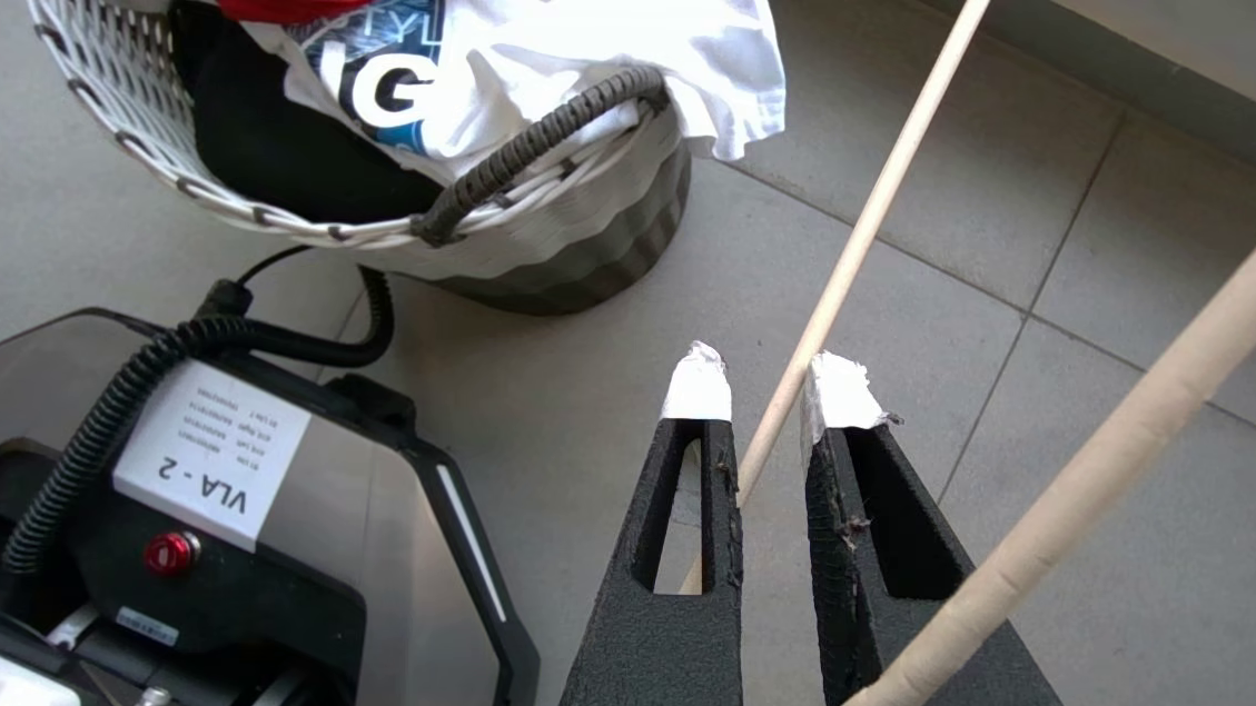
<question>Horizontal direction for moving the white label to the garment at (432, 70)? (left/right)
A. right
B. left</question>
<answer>A. right</answer>
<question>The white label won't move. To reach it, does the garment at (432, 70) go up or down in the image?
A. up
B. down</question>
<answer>B. down</answer>
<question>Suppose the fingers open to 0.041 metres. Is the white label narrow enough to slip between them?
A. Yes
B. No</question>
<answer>B. No</answer>
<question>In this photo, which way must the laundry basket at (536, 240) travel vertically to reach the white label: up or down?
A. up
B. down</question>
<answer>B. down</answer>
